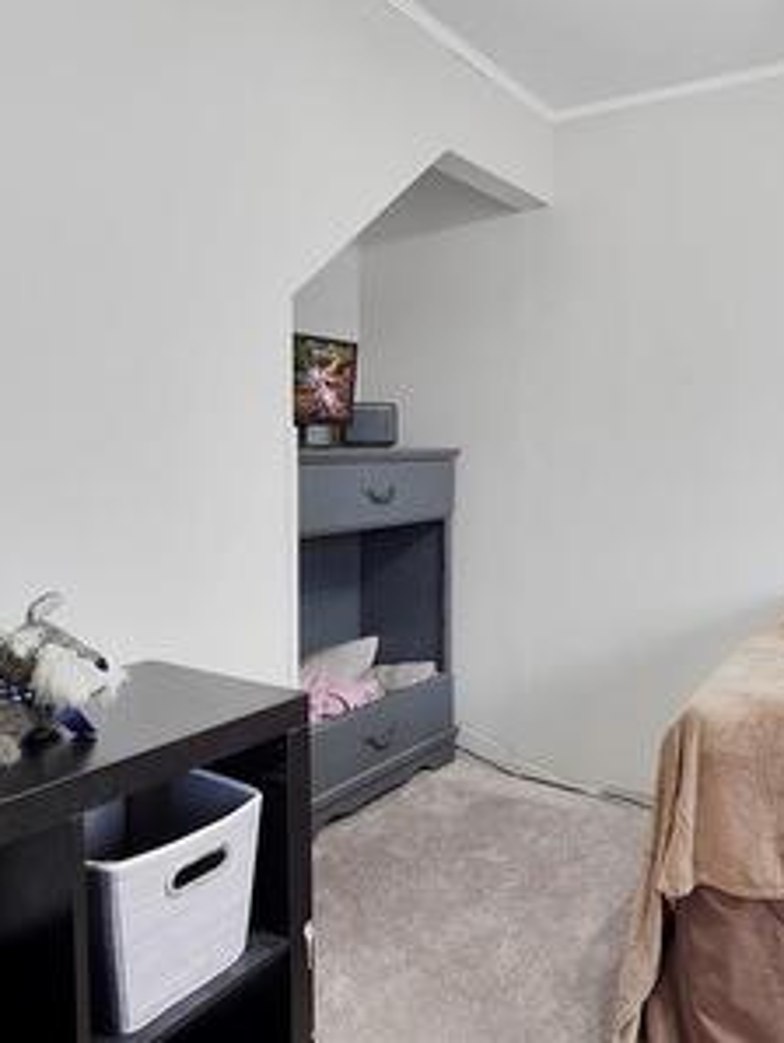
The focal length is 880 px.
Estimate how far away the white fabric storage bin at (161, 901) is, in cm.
115.3
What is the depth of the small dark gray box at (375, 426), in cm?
266.4
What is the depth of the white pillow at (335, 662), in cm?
258.3
